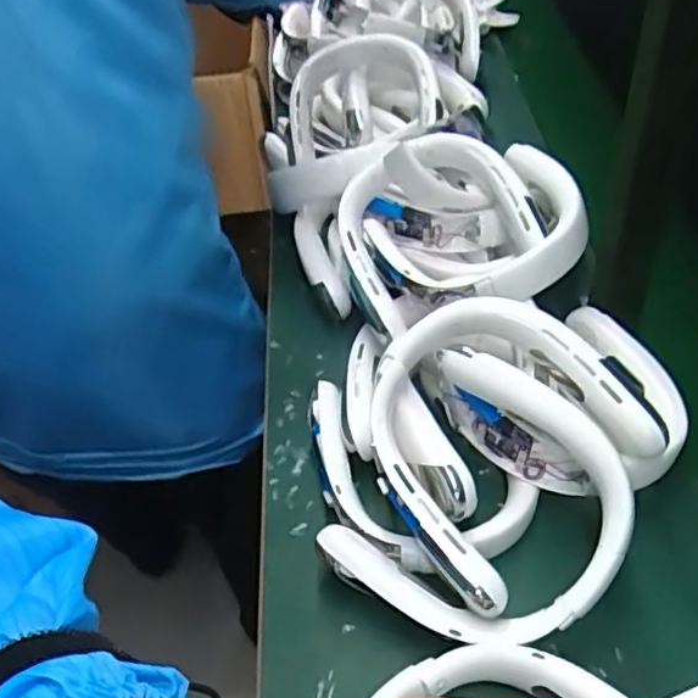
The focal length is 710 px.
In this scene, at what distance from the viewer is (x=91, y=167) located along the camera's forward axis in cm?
60.6

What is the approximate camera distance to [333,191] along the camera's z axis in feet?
2.662

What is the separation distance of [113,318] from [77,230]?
8.9 centimetres

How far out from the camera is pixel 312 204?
84.3cm

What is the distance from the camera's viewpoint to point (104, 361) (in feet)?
2.291

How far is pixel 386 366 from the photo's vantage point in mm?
565

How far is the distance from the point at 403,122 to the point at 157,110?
1.451 feet

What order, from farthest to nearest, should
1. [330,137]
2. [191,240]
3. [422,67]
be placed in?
[330,137], [422,67], [191,240]

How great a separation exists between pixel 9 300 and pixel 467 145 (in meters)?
0.456

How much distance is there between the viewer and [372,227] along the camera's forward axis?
0.772 metres

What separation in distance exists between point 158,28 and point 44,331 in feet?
0.930

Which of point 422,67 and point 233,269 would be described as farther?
point 422,67

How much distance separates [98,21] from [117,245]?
0.565ft

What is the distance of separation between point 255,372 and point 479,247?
0.920 feet

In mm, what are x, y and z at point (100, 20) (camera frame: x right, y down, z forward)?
(-189, -251, 585)

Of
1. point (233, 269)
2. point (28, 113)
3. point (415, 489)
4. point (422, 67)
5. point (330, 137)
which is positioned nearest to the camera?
point (415, 489)

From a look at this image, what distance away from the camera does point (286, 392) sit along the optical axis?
736 millimetres

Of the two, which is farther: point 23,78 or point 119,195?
point 119,195

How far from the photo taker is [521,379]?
536 millimetres

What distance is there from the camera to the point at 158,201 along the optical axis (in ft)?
2.149

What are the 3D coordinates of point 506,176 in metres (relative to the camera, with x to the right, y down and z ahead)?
(0.162, -0.174, 0.737)

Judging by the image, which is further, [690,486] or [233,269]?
[233,269]

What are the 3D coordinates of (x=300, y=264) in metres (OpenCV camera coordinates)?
(-0.054, -0.094, 0.837)
